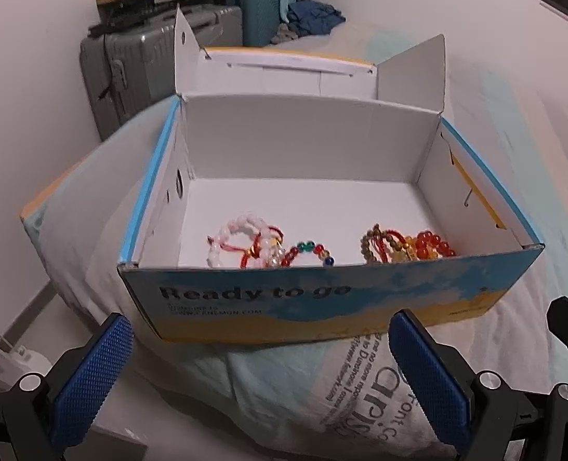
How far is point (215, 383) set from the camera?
311 millimetres

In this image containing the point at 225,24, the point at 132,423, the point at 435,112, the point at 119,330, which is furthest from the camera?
the point at 225,24

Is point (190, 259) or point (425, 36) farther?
point (425, 36)

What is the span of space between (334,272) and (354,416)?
0.176m

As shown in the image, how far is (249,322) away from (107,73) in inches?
28.35

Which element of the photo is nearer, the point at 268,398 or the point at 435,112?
the point at 268,398

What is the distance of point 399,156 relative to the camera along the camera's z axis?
412 millimetres

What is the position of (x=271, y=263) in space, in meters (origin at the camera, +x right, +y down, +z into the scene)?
(-0.013, 0.033, 0.318)

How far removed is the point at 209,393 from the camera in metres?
0.349

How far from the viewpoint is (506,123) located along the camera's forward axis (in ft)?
2.376

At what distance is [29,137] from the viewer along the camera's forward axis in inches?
23.34

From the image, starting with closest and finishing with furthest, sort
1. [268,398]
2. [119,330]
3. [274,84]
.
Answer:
[119,330]
[268,398]
[274,84]

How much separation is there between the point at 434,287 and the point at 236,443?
26.00 inches

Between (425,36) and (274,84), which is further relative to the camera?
(425,36)

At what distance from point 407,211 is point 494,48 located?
1.144m

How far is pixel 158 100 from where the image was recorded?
2.203 ft

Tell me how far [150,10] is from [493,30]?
125.1 cm

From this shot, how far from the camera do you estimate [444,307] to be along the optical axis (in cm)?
26.2

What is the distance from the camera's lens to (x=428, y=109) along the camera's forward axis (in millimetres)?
400

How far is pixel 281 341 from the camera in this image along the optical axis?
27.0 cm

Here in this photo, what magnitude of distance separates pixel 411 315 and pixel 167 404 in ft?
2.584

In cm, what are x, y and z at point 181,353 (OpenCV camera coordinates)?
(-10.6, 13.0, 30.7)

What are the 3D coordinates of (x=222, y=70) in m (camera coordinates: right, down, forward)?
(-0.107, -0.289, 0.518)
